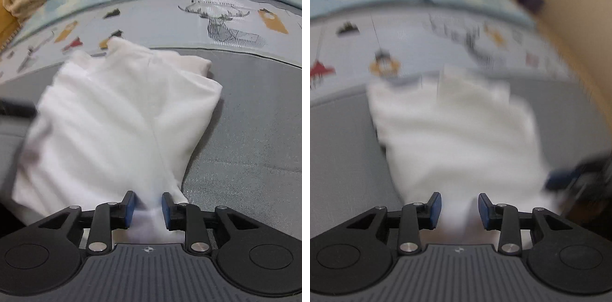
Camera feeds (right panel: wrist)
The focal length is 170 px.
[request] Checking: how far is pixel (543, 280) from my camera right now, in millimetres? Answer in JSON.
[reply] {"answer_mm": 40}
[request] Checking: how far is pixel (321, 185) from my camera right now, in millimetres? Answer in JSON.
[reply] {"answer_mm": 160}
[request] Checking: how far is pixel (370, 27) from my camera right now, in millimetres? Answer in JSON.
[reply] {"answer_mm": 298}
[request] Checking: how far is pixel (387, 47) from my camera right now, in millimetres? Answer in JSON.
[reply] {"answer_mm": 289}
[request] Checking: how far is pixel (346, 145) from my camera right now, in millimetres? Answer in JSON.
[reply] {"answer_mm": 192}
[request] Checking: how far is pixel (329, 99) from my camera right now, in millimetres? Answer in JSON.
[reply] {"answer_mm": 202}
